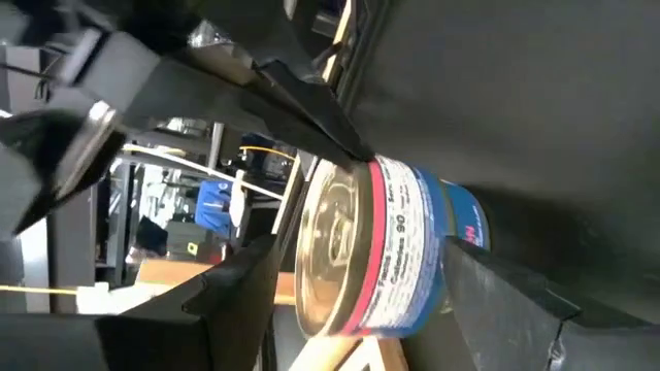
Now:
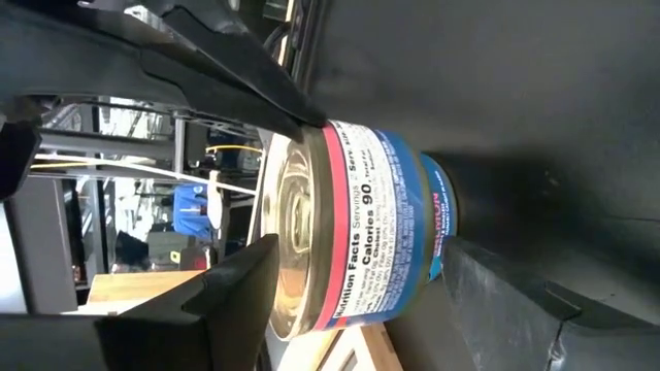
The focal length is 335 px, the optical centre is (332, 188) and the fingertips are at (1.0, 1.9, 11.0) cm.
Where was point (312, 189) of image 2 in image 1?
[356, 214]
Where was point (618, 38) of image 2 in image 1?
out of view
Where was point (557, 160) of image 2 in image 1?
[596, 213]
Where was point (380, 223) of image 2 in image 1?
[409, 249]
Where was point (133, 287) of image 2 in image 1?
[174, 273]
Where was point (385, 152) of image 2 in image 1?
[419, 188]
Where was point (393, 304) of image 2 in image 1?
[412, 322]
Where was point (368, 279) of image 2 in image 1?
[393, 297]
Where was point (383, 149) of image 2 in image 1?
[418, 186]
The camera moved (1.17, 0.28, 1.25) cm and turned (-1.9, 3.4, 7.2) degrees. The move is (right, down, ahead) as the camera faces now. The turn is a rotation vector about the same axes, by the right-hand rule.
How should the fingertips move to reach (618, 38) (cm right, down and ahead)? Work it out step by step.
Match in image 1: out of view, so can't triangulate
Depth by eye ≈ 10.5 cm
Right of the camera ≈ 9.1 cm
Down from the camera ≈ -4.8 cm
Offset = (right, down, depth) − fingertips = (9.1, -4.8, 10.5) − (1.0, 1.9, 11.0) = (8.1, -6.7, -0.5) cm
Is that point where the fingertips would close? no
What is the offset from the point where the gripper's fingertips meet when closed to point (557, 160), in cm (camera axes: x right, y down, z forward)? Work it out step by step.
Match in image 1: (596, 213)
Lens distortion: small
Corrected for the turn = (596, 213) rotated by (1.9, -3.4, -7.2) degrees = (565, 170)
Shift in y = 170 − 160 = 10 px
Pixels from centre = 170 − 188 = -18 px
Depth = (focal length × move down − pixels from centre × move ahead) / shift = (335 × 0.28 − (-18) × 1.25) / 10 = (93.8 − (-22.5)) / 10 = 116.3 / 10 = 11.6 cm
Right of the camera = (x − centre x) × depth / focal length = (557 − 332) × 11.6 / 335 = 7.8 cm
Down from the camera = (y − centre y) × depth / focal length = (160 − 188) × 11.6 / 335 = -1.0 cm
Offset = (right, down, depth) − fingertips = (7.8, -1.0, 11.6) − (1.0, 1.9, 11.0) = (6.8, -2.9, 0.6) cm
Is that point where the fingertips would close? no
